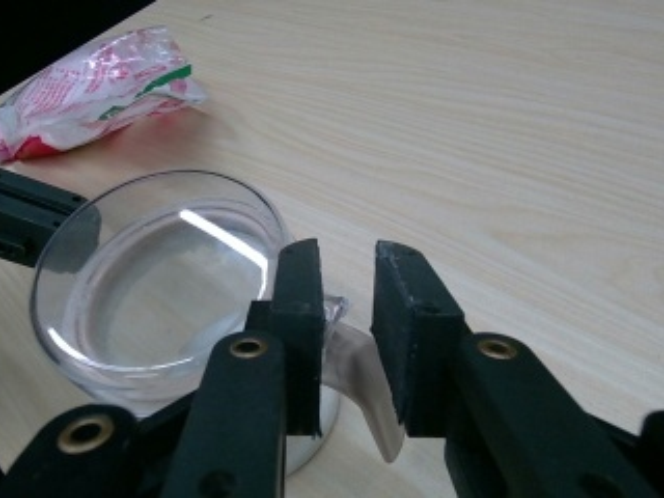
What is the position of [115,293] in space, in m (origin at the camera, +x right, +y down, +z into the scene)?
(-0.072, 0.015, 0.145)

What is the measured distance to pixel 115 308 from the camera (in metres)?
0.14

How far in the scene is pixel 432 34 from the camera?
15.45 inches

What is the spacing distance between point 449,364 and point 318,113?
0.968ft

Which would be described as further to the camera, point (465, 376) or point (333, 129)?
point (333, 129)

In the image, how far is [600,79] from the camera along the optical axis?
32.0 centimetres

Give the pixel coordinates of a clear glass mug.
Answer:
(150, 281)

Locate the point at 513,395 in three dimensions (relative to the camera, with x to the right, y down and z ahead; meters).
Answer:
(0.024, 0.020, 0.062)

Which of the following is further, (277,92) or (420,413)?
(277,92)

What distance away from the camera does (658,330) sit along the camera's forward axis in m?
0.20

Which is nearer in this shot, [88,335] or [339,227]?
[88,335]

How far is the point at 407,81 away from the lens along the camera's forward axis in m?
0.35

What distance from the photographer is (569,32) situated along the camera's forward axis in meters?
0.36

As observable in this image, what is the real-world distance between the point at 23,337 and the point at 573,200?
1.059ft

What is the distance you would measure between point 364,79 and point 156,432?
346 mm

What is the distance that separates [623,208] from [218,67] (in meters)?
0.34

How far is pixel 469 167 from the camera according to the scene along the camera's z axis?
284mm

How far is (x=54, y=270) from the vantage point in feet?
0.44
